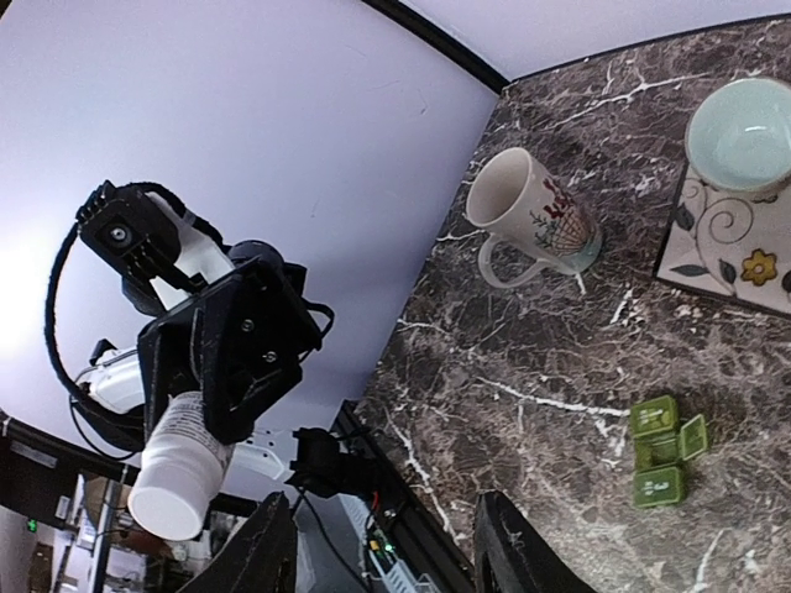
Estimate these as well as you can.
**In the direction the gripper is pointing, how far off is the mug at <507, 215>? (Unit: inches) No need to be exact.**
Close to 12 inches.

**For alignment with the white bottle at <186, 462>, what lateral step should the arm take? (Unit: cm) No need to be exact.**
Should be 7 centimeters to the left.

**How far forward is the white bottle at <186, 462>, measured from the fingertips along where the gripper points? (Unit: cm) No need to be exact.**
It's 3 centimeters.

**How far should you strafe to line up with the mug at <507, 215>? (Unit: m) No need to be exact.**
Probably 0.11 meters to the right.

